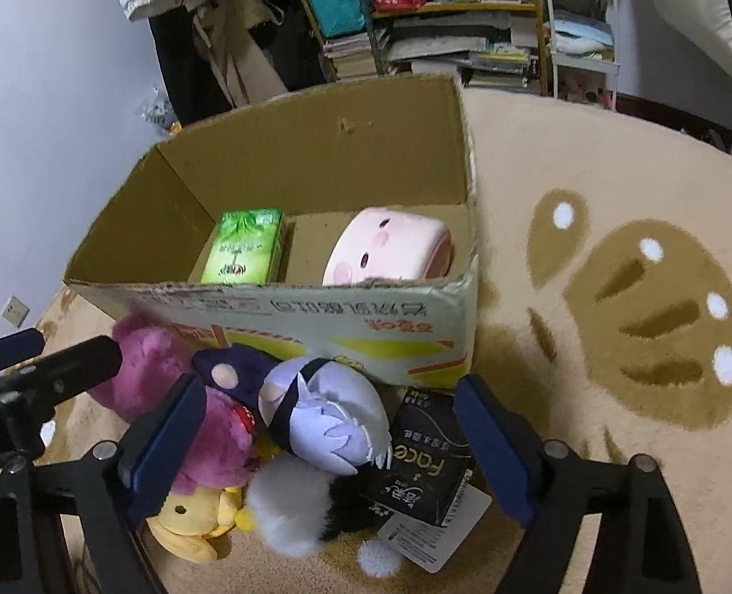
the surface at (406, 158) vs the surface at (557, 509) nearer camera:
The surface at (557, 509)
the surface at (435, 555) vs the surface at (594, 319) closest:
The surface at (435, 555)
depth order the surface at (113, 121) vs the surface at (524, 278) - farther:
The surface at (113, 121)
range the surface at (557, 509) to the surface at (524, 278):
7.1 inches
line length the surface at (435, 555) to the surface at (566, 315):
6.1 inches
